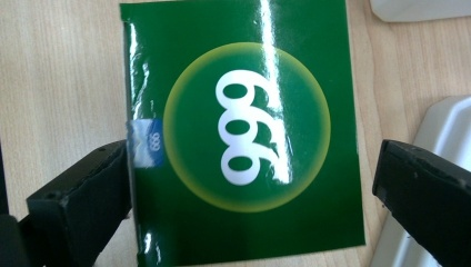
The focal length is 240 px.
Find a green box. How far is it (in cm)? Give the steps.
Position in the image: (242, 138)
Edge pixels: (129, 136), (355, 118)
Span in pixels = √((355 − 129)² + (136 − 118)²) = 227 px
Real span ≈ 7.4 cm
Distance from the camera = focal length × real span ÷ span in pixels = 240 × 7.4 ÷ 227 = 7.8 cm
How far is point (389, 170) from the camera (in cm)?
8.2
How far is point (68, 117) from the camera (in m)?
0.15
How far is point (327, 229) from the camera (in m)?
0.08
